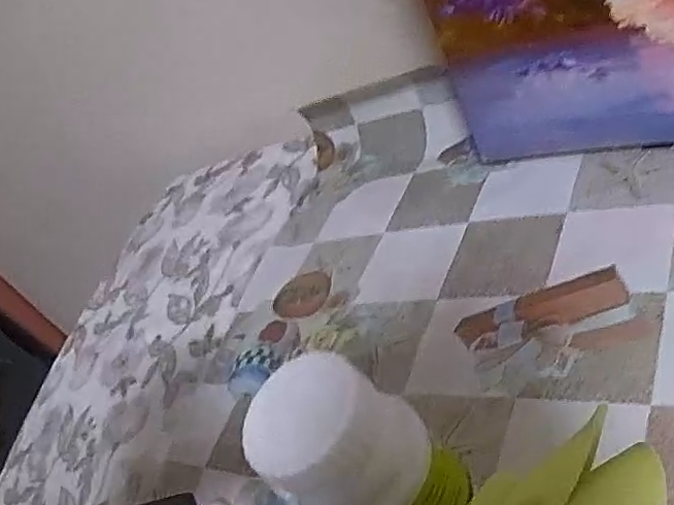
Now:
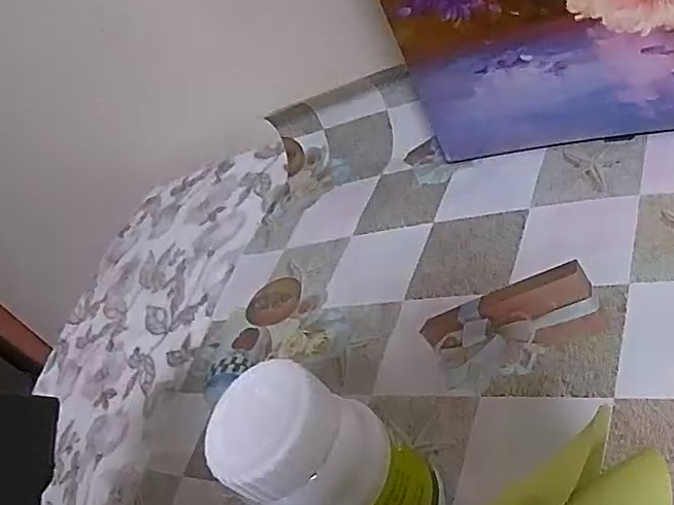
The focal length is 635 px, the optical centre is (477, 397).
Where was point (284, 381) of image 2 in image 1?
[330, 376]
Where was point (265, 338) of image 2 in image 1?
[293, 332]
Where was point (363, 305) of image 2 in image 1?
[395, 302]
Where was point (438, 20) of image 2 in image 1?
[481, 20]
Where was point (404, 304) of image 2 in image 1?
[437, 303]
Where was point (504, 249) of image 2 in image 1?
[540, 252]
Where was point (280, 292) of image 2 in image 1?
[309, 286]
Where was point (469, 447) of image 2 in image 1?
[503, 449]
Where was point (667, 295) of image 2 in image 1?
out of view
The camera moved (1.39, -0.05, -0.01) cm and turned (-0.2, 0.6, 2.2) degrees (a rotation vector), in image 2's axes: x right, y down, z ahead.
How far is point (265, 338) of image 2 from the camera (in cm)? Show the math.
Match in image 1: (293, 332)
Lens distortion: too large to triangulate
Depth ≈ 40.4 cm
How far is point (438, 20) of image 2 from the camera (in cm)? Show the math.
Match in image 1: (481, 20)
Lens distortion: too large to triangulate
Depth ≈ 33.2 cm
